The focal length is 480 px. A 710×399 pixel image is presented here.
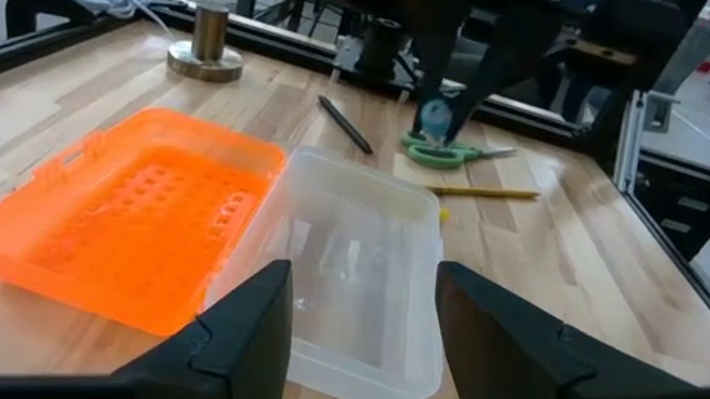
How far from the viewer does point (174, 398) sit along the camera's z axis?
4.5 cm

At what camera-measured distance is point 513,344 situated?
0.071m

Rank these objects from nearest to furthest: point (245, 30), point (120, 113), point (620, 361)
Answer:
point (620, 361) < point (120, 113) < point (245, 30)

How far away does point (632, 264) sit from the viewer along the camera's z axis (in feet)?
1.625

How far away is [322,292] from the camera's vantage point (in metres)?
0.332

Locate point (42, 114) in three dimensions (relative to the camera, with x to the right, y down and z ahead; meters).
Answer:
(-0.284, -0.077, 0.418)

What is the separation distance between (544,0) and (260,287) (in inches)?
9.63

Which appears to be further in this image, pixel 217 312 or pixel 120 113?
pixel 120 113

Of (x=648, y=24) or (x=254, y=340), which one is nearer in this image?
(x=254, y=340)

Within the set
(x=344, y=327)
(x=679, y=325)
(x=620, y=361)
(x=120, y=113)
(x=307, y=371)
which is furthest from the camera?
(x=120, y=113)

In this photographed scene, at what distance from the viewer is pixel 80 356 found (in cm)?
23.8

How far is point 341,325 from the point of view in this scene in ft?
1.024

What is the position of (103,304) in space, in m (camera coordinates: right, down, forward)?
(-0.139, 0.058, 0.255)

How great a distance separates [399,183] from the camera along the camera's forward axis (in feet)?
1.399

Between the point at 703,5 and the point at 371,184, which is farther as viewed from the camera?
the point at 703,5

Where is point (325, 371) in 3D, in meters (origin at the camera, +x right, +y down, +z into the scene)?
(-0.015, 0.088, 0.243)

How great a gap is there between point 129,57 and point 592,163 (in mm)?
663

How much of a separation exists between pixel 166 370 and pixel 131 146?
38.2 centimetres

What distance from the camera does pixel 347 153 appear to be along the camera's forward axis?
528 millimetres

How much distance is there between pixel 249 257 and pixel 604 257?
0.364 metres

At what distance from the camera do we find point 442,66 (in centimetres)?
26.7

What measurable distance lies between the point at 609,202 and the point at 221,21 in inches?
21.20

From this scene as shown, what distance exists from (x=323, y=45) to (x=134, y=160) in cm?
48.0
